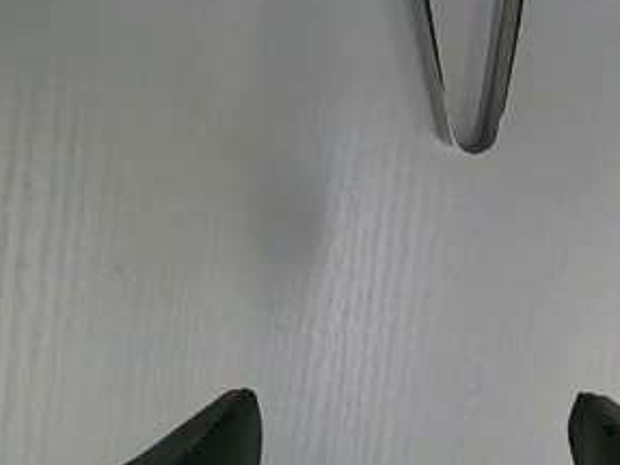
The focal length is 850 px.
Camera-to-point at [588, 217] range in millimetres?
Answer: 285
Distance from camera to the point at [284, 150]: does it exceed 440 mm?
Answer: Nope
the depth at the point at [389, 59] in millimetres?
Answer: 268
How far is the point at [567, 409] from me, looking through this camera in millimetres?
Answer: 295
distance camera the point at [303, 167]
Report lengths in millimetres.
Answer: 270
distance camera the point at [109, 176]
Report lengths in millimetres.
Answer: 263
